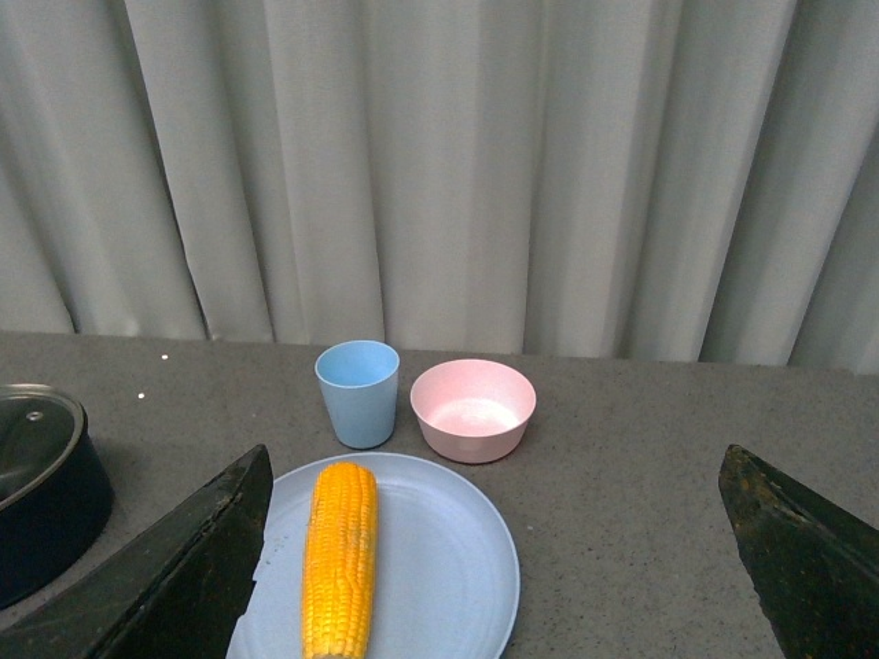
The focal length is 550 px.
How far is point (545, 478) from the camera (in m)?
0.49
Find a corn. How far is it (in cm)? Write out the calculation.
Pixel: (344, 525)
Opposite edges: (303, 559), (373, 563)
Size in the image = √((373 − 303)² + (563 − 559)²) = 70 px
Real size ≈ 4.8 cm
Depth = focal length × real size / size in the image = 550 × 4.8 / 70 = 37.7 cm
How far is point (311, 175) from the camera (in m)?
0.56
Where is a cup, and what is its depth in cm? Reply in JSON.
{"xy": [355, 371], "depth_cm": 54.5}
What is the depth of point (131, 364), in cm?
65.8
